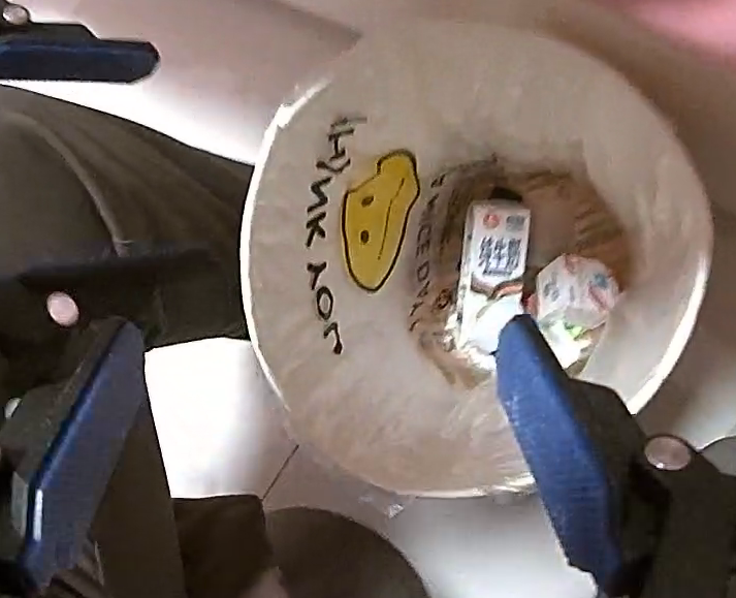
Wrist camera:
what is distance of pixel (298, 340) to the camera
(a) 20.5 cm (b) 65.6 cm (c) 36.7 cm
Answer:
c
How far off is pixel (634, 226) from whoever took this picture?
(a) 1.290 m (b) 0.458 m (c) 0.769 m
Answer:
b
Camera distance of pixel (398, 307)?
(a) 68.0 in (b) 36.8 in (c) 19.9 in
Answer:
c
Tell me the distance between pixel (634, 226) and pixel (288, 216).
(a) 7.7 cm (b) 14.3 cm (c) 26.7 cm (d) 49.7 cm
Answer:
c
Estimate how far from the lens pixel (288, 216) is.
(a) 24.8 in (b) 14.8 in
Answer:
b
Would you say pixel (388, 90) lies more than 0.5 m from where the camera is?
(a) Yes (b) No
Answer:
b
